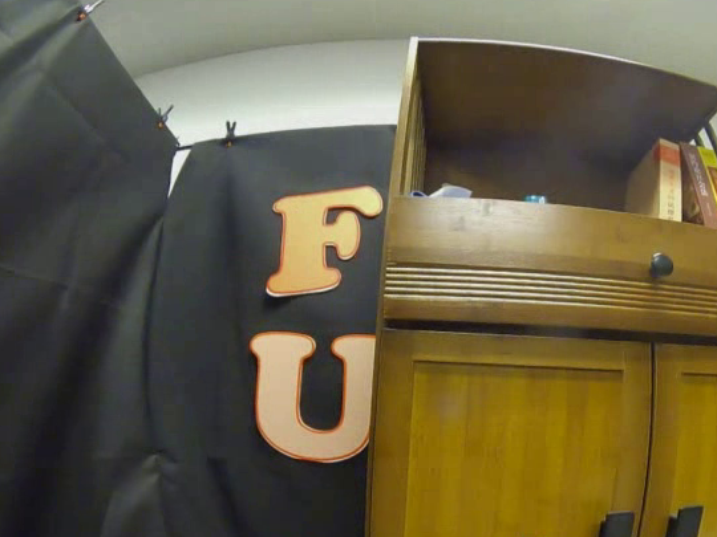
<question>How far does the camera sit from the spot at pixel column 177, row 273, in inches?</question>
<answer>42.3 in</answer>
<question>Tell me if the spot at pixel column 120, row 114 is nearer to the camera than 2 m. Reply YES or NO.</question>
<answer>YES</answer>
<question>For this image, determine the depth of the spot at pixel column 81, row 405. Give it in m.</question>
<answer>0.703 m</answer>
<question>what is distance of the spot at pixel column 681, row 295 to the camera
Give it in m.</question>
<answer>0.373 m</answer>
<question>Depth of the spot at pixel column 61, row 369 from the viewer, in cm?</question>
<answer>66.0 cm</answer>
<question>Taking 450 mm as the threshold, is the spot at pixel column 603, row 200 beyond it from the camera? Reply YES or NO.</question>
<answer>YES</answer>
